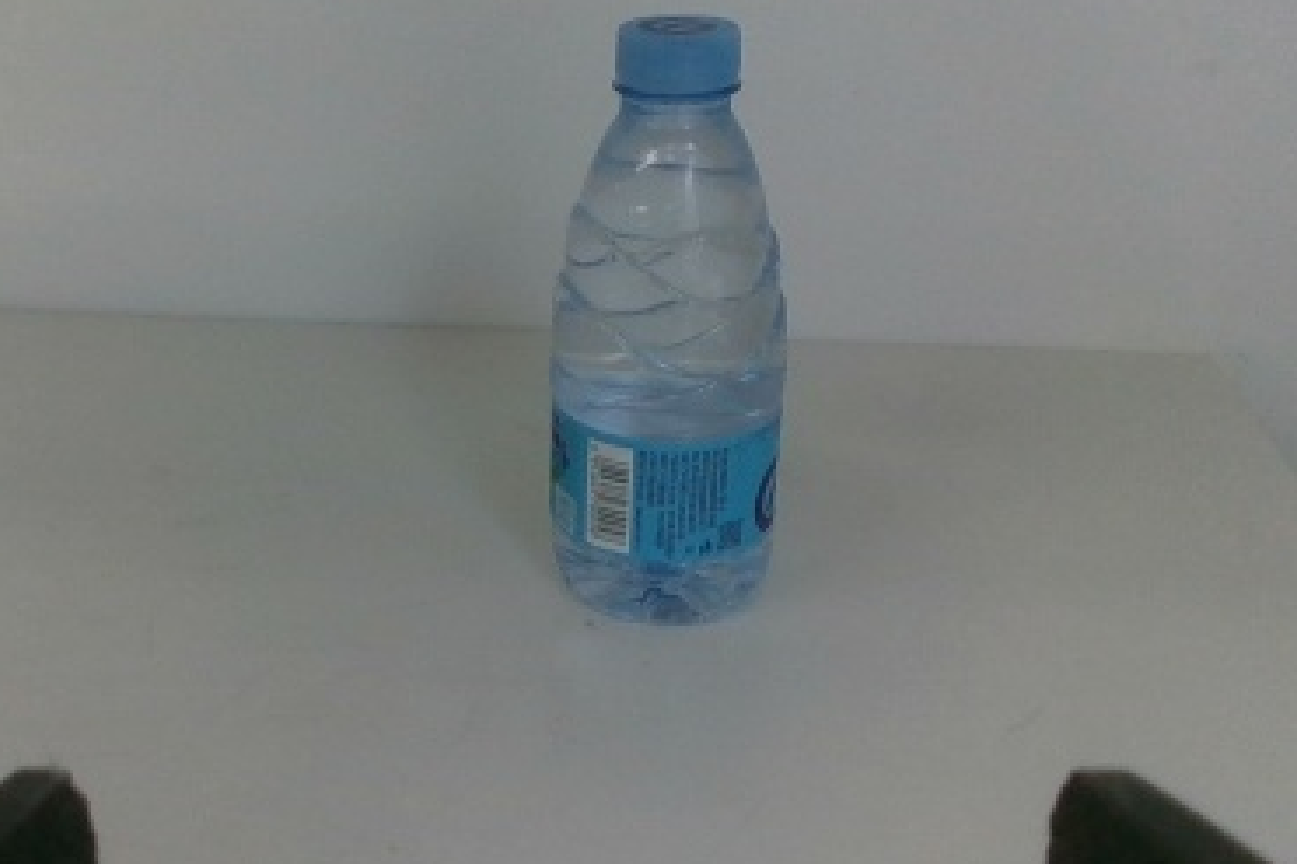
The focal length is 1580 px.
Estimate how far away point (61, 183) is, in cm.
65.1
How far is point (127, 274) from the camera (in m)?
0.668
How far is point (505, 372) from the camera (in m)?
0.619
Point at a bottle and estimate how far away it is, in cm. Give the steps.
Location: (669, 369)
Edge pixels: (667, 19), (667, 620)
Size in the image = 620 − 19 = 601 px
Actual size ≈ 16.3 cm
Depth = focal length × actual size / size in the image = 1580 × 16.3 / 601 = 42.9 cm
